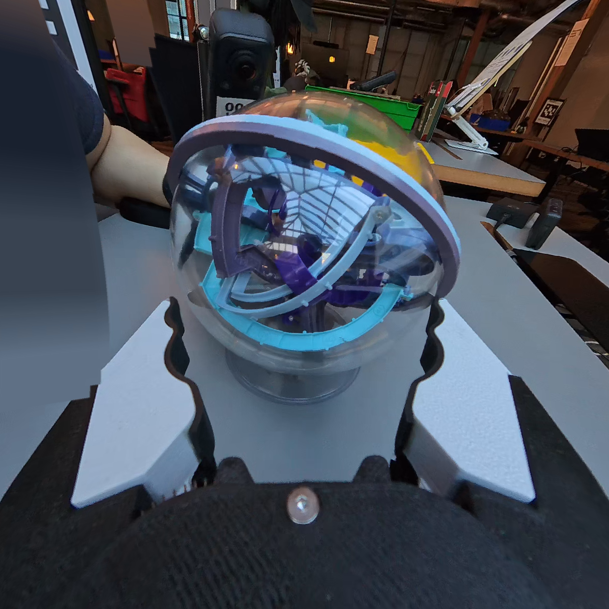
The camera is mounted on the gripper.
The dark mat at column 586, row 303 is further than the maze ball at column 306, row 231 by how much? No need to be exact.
233mm

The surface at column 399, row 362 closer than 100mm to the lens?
no

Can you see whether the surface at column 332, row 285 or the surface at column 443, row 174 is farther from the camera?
the surface at column 443, row 174

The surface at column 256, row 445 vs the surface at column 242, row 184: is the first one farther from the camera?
yes

